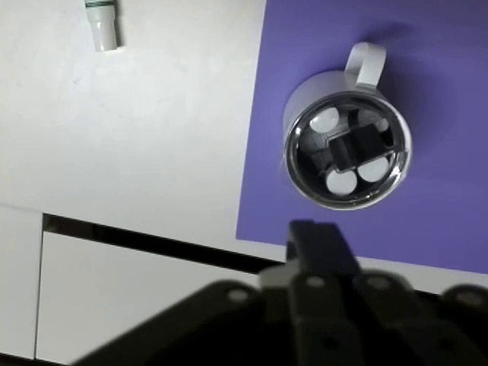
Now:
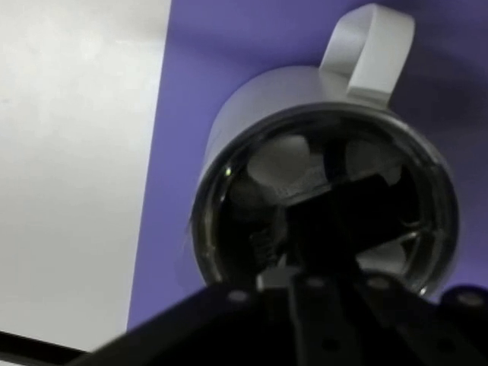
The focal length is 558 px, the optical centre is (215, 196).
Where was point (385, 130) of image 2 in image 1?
[376, 103]
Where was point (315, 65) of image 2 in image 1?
[341, 69]
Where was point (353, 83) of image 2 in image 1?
[358, 80]
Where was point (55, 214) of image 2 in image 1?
[195, 163]
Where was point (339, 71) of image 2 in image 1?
[354, 73]
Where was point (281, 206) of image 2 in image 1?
[327, 141]
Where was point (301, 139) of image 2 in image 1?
[334, 109]
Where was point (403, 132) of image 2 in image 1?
[384, 104]
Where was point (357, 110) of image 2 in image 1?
[361, 94]
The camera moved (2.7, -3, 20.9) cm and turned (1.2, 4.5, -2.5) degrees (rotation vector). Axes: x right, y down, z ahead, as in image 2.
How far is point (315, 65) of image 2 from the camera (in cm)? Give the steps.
In image 1: (341, 69)
Lens distortion: small
Corrected for the turn = (341, 69) rotated by (-1.2, -4.5, 2.5) degrees = (300, 88)
Parallax in y = 88 − 65 = 23 px
Pixels from centre = 88 − 196 = -108 px
Depth = (focal length × move down − pixels from centre × move ahead) ÷ parallax = (558 × (-3) − (-108) × 20.9) ÷ 23 = (-1674 − (-2257.2)) ÷ 23 = 583.2 ÷ 23 = 25.4 cm
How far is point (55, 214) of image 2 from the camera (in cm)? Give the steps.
In image 1: (195, 163)
Lens distortion: small
Corrected for the turn = (195, 163) rotated by (-1.2, -4.5, 2.5) degrees = (152, 173)
Parallax in x = 152 − 55 = 97 px
Pixels from centre = 152 − 215 = -63 px
Depth = (focal length × move right − pixels from centre × move ahead) ÷ parallax = (558 × 2.7 − (-63) × 20.9) ÷ 97 = (1506.6 − (-1316.7)) ÷ 97 = 2823.3 ÷ 97 = 29.1 cm
